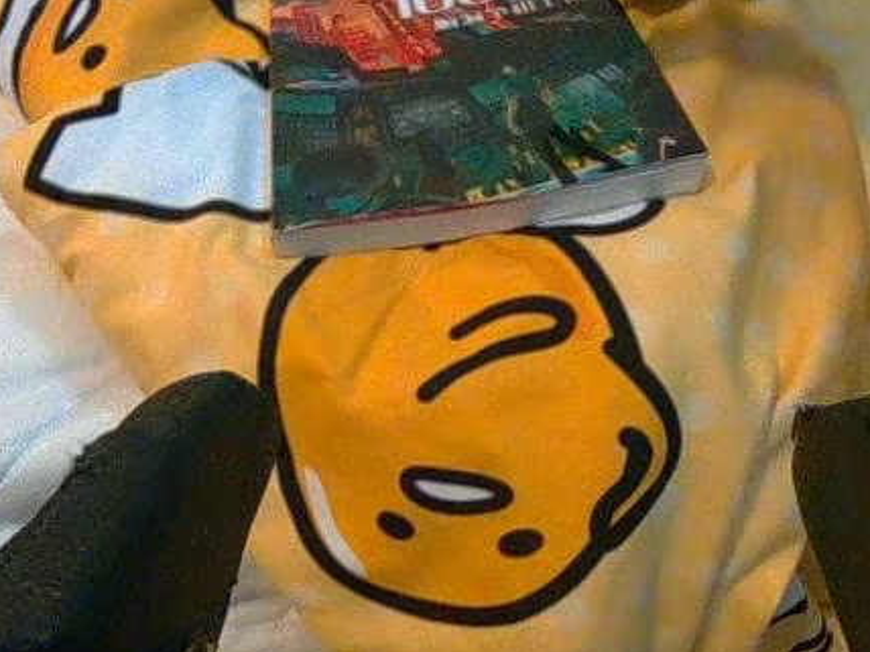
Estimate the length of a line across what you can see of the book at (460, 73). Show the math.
Physical span ~ 13.6 cm
Edge pixels: (274, 107), (640, 42)
Span in the image = sqrt((640 - 274)**2 + (107 - 42)**2) = 372 px
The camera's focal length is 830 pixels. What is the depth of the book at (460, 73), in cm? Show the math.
Depth = focal length * physical span / span in the image = 830 * 13.6 / 372 = 30.3 cm
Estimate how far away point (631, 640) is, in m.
0.245
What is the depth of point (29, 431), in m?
0.285
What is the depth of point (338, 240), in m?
0.267
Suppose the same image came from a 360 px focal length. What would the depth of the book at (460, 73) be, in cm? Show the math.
Depth = focal length * physical span / span in the image = 360 * 13.6 / 372 = 13.2 cm
